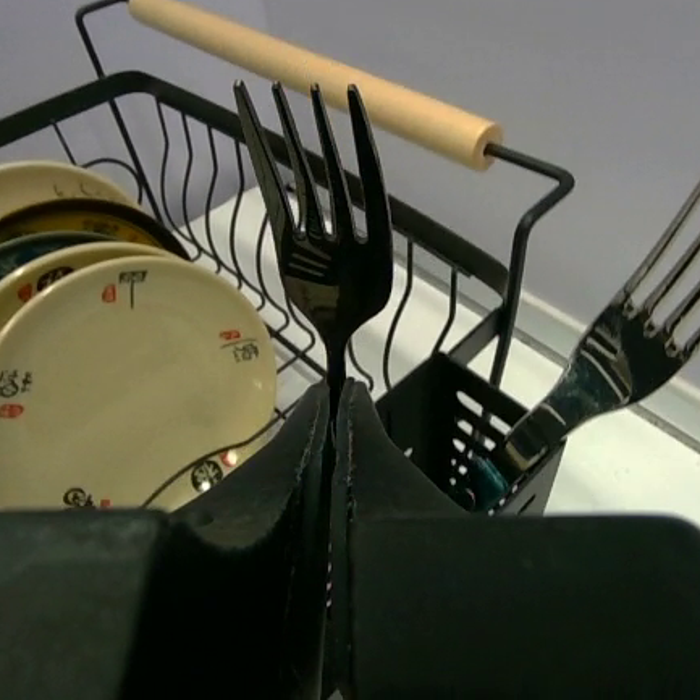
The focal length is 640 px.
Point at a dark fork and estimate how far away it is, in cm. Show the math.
Position in the image: (626, 356)
Edge pixels: (588, 329), (660, 387)
Size in pixels = √((660 − 588)² + (387 − 329)²) = 92 px
Actual size ≈ 2.2 cm
Distance = focal length × actual size ÷ size in pixels = 640 × 2.2 ÷ 92 = 15.3 cm
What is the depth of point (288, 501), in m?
0.081
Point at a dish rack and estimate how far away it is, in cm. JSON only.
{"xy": [152, 134], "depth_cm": 50.4}
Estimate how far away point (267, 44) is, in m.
0.287
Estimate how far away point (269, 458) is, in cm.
9.8
